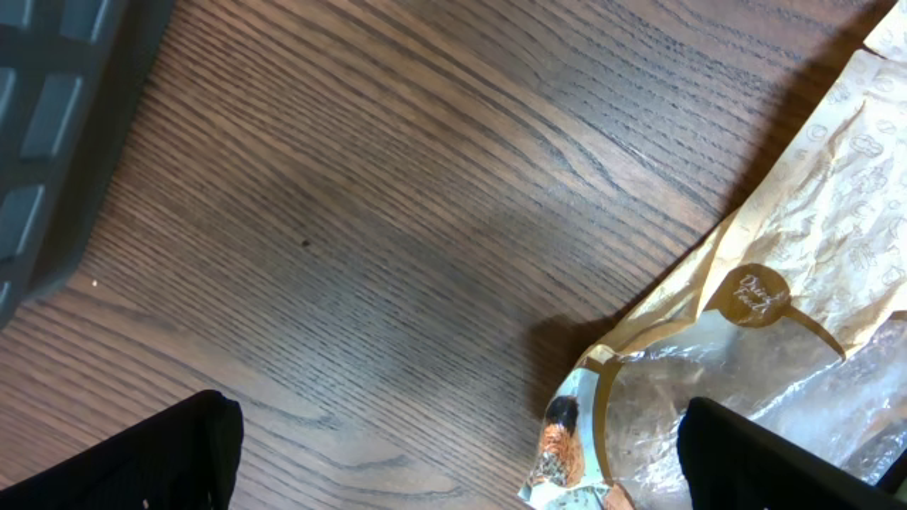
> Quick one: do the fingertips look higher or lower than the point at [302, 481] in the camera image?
In the camera image, the fingertips appear higher than the point at [302, 481].
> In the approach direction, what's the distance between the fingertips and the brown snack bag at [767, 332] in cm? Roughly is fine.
The forward offset of the brown snack bag from the gripper's fingertips along the approach axis is 6 cm.
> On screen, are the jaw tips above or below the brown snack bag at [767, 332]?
The jaw tips appear below the brown snack bag at [767, 332] in the photo.
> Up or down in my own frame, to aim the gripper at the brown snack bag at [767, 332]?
For pointing at the brown snack bag at [767, 332], the required vertical shift in the tool frame is down.
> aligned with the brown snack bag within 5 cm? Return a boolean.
false
